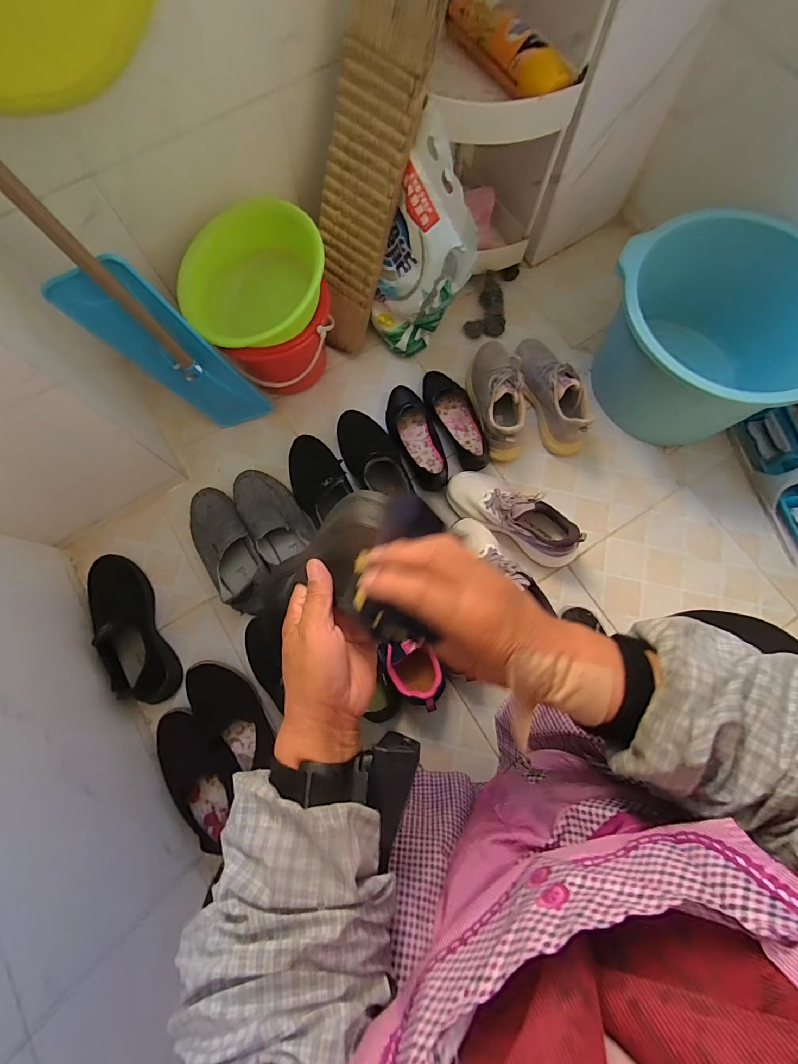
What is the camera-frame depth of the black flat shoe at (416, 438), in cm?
83.6
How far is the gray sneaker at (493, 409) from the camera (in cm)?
81.8
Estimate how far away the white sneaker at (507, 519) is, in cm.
77.4
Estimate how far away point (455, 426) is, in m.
0.795
